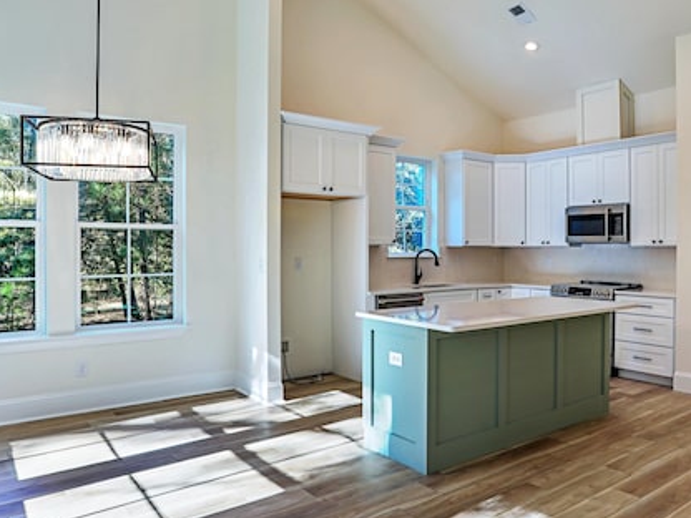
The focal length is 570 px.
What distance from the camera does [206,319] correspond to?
531cm

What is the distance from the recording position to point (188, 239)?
5.19 m

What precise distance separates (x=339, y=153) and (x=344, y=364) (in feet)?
7.02

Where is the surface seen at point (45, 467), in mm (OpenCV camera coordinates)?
(-1784, 1246, 3608)

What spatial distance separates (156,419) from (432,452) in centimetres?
228

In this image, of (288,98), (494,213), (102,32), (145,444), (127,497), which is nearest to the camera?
(127,497)

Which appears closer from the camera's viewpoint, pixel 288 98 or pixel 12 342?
pixel 12 342

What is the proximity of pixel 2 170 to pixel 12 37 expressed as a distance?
0.98 m

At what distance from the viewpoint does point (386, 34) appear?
6304 mm

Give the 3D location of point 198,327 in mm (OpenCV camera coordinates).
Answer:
(-1307, 616, 5267)

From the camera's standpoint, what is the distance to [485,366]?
3539 mm

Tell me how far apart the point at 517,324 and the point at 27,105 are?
3.91 m

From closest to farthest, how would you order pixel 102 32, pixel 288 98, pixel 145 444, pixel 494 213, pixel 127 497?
pixel 127 497
pixel 145 444
pixel 102 32
pixel 288 98
pixel 494 213

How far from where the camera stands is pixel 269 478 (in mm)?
3348

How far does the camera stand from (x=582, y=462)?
3.41 m

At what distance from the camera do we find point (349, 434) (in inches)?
160

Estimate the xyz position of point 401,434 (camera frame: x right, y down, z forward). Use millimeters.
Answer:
(347, 1068, 3486)

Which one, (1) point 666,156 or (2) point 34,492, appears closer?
(2) point 34,492

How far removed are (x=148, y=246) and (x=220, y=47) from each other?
1.93m

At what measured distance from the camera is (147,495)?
10.4ft

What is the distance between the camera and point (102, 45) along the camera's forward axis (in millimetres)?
4705

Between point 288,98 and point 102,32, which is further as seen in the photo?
point 288,98

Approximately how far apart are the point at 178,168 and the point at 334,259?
178 cm
